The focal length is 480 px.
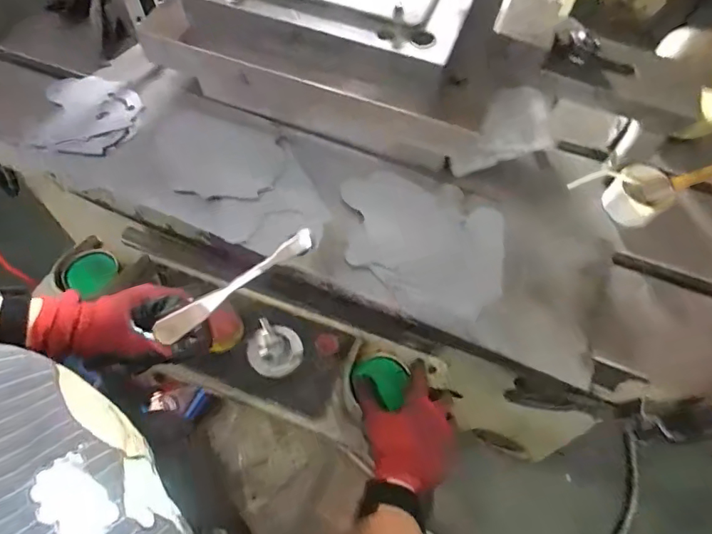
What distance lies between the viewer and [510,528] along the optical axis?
1.35 metres

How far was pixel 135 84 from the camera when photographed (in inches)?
28.09

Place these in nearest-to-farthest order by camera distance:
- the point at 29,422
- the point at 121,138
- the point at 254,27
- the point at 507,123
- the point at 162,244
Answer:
the point at 29,422
the point at 254,27
the point at 507,123
the point at 121,138
the point at 162,244

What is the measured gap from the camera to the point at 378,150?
0.66m

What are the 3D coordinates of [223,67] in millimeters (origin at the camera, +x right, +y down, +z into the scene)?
(-165, -249, 569)

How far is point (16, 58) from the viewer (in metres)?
0.74

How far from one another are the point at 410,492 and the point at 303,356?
0.767 feet

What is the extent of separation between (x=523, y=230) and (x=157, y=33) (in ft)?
1.77

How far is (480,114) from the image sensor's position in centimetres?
60.1

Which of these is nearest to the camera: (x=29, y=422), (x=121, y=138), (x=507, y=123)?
(x=29, y=422)

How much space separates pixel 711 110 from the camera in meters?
0.64

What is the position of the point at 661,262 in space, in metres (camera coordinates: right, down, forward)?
(0.383, -0.008, 0.624)

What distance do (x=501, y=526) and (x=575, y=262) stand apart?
102.8 centimetres

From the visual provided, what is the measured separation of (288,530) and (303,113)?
0.99 meters

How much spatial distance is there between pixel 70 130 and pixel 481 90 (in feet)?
1.87

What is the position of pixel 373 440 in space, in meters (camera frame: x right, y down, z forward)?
(0.016, 0.174, 0.509)

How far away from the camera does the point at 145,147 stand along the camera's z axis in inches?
26.33

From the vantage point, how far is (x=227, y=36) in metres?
0.54

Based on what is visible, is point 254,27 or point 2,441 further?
point 254,27

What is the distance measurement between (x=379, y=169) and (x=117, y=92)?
424 millimetres

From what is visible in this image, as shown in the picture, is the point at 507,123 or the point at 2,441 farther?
the point at 507,123

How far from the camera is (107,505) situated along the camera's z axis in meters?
0.25

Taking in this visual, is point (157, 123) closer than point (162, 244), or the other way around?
point (157, 123)
